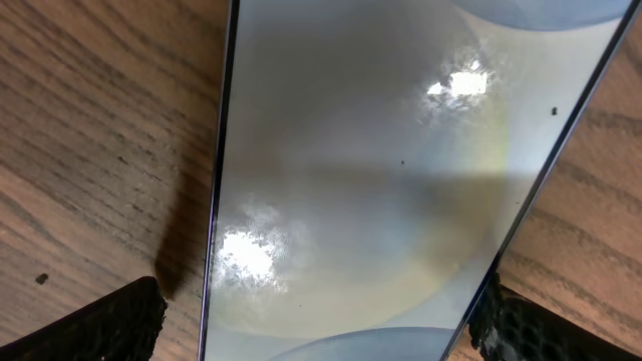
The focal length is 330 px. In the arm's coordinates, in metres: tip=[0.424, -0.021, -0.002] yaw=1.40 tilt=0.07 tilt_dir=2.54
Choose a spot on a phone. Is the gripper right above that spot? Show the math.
Phone: pixel (404, 101)
Where the gripper would land: (318, 291)
Gap right in the picture ≈ 0.021 m
Gap up in the picture ≈ 0.055 m
Picture right, in the arm's axes = (cos(yaw), sin(yaw)) = (cos(1.40), sin(1.40)) = (0.170, 0.985)
Picture up, in the arm's axes = (-sin(yaw), cos(yaw)) = (-0.985, 0.170)
Move = gap right * picture right + gap up * picture up = 0.021 * (0.170, 0.985) + 0.055 * (-0.985, 0.170) = (-0.051, 0.030) m
New position = tip + move = (0.424, -0.021) + (-0.051, 0.030) = (0.373, 0.009) m
Length of the move = sqrt((-0.051)^2 + 0.030^2) = 0.059 m
Lined up (within 0.02 m)? 0.059 >= 0.02, so no
